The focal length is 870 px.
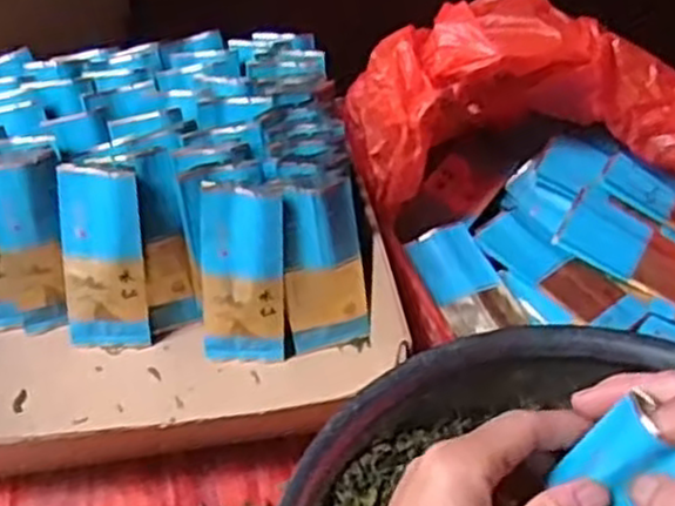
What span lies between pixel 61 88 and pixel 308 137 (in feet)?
0.625

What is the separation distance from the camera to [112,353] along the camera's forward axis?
60.2 centimetres

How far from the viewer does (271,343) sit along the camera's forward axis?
59.4 cm

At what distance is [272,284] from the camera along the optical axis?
57.5 centimetres

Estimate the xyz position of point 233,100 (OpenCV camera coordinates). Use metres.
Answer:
(-0.074, -0.109, 0.620)

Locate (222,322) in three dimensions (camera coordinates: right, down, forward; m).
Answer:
(-0.077, 0.047, 0.586)

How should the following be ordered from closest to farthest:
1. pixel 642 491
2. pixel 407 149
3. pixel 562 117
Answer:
1. pixel 642 491
2. pixel 407 149
3. pixel 562 117

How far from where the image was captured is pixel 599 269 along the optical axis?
2.097 ft

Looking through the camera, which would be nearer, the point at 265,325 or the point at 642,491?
the point at 642,491

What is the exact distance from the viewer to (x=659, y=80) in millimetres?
638

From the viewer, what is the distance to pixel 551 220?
2.179 feet

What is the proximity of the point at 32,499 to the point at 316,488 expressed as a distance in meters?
0.198

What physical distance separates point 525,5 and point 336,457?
0.373 meters

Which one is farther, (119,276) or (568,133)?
(568,133)

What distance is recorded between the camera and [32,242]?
579 mm

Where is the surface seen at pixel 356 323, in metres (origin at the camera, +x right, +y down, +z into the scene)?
(0.013, 0.049, 0.608)

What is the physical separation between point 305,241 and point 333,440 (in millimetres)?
155

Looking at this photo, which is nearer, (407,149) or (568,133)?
(407,149)

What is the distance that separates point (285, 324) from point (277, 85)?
6.78 inches

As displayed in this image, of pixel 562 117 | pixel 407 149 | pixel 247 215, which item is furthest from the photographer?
pixel 562 117

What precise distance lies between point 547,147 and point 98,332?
376 millimetres

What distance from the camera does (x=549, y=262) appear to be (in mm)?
638

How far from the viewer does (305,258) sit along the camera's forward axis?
0.570 meters
